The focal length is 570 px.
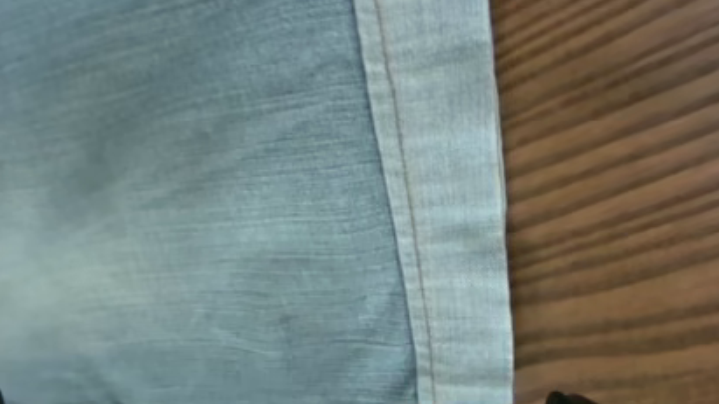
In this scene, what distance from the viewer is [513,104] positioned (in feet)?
0.563

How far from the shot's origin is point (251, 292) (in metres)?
0.216

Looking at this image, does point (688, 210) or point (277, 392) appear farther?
point (277, 392)

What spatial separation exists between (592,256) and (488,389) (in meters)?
0.060

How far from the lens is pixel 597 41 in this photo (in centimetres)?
16.1

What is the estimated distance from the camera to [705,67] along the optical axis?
0.527ft

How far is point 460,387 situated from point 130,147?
0.147 metres

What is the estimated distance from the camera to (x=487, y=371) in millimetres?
206

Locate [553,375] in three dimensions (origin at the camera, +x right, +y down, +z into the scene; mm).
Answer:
(68, 62, 211)

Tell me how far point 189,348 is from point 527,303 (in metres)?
0.134

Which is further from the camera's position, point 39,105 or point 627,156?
point 39,105

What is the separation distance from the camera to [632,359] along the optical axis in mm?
203

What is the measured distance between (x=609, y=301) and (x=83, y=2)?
0.197m

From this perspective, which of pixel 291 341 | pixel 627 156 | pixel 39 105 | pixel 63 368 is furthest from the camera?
pixel 63 368

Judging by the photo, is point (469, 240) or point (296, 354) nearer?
point (469, 240)

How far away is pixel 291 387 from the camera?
230 mm

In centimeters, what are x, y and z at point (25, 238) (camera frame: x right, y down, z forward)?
(-14.0, 1.5, 22.2)

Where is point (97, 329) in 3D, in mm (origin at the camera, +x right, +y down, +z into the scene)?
(-116, 57, 237)

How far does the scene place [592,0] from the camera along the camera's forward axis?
6.19 inches

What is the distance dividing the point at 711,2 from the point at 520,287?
0.315ft

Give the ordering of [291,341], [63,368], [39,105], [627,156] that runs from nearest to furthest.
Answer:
1. [627,156]
2. [39,105]
3. [291,341]
4. [63,368]

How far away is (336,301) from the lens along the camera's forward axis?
0.210 meters

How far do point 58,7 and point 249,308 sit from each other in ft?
0.416
